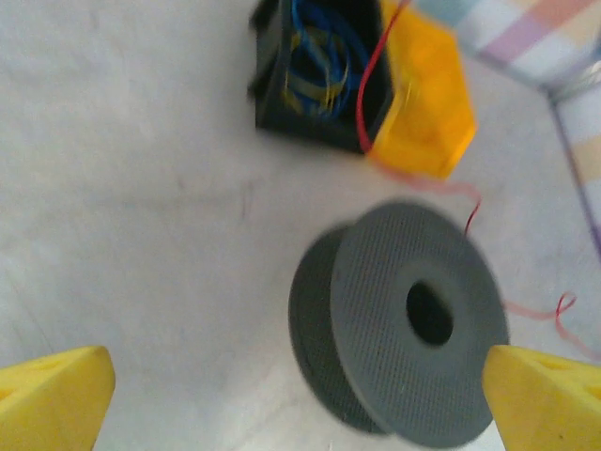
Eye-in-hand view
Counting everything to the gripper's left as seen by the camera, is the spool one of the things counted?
no
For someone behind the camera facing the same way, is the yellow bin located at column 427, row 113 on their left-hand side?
no
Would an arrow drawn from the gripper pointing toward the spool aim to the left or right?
right
